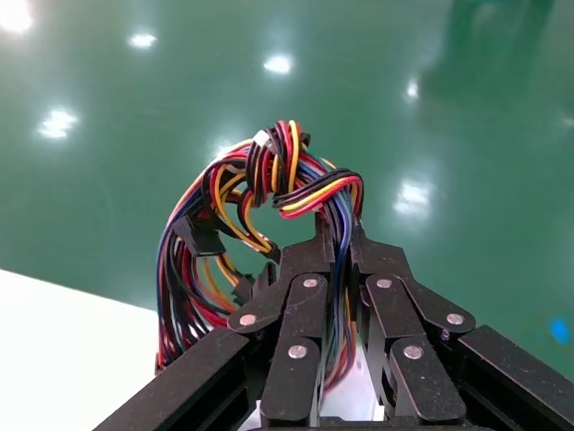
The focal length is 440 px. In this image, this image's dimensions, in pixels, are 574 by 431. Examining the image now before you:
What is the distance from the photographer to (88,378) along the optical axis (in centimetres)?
46.0

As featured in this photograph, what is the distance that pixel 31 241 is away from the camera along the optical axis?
137.6cm

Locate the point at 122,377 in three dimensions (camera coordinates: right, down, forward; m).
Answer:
(-0.173, 0.171, 0.462)

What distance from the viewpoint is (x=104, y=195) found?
1498 mm

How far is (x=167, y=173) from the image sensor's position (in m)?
1.566

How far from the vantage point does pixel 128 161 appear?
5.241ft

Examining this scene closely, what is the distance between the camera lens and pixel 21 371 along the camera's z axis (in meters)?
0.463

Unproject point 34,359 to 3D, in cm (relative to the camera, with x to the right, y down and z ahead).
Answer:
(-26.9, 15.4, 47.1)

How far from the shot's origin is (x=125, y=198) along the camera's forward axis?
1.493 metres

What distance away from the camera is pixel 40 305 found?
51.1 cm

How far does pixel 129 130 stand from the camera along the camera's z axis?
169.7 cm
